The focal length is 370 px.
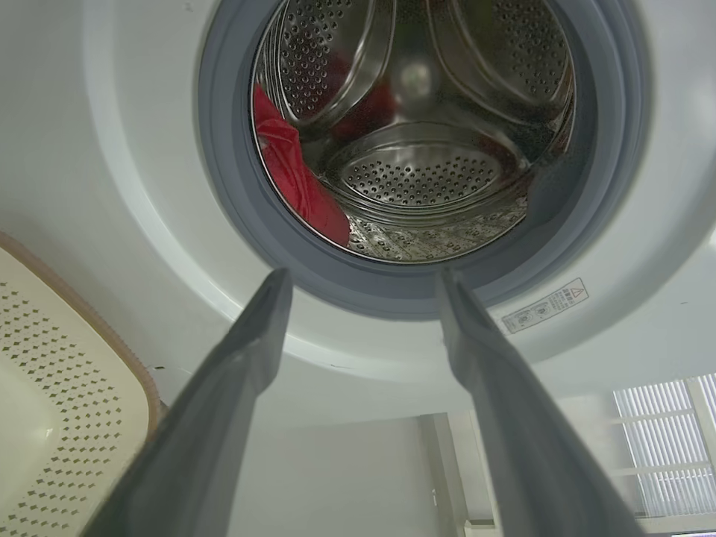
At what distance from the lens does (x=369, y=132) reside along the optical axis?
66.5 cm

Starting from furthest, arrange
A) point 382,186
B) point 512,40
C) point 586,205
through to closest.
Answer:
point 382,186, point 512,40, point 586,205

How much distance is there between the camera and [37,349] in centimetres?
39.8

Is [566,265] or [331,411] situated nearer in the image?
[566,265]

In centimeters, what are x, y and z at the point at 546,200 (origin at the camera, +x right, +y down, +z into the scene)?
(17.2, -6.3, 32.9)

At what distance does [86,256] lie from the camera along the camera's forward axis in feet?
1.279

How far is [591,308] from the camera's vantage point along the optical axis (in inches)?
13.22

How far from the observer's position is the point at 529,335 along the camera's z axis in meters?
0.371

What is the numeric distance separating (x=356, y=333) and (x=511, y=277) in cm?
17.4

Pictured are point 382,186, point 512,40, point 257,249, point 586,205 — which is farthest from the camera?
point 382,186

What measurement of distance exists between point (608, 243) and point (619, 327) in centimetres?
8.2

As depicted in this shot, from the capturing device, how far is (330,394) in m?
0.454

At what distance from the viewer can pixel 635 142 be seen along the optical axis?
0.815 feet

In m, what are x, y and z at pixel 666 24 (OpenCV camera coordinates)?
(0.192, -0.152, 0.209)

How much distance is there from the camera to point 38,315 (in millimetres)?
372

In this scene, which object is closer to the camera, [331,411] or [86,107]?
[86,107]

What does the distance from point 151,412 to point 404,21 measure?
2.057 feet

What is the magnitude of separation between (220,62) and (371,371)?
1.095 ft

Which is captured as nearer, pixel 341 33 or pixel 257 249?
pixel 257 249

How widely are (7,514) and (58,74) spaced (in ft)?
1.401

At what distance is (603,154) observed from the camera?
0.257 meters

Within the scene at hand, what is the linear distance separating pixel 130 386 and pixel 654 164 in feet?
1.734

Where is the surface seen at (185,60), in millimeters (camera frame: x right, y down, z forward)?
(-132, -160, 276)
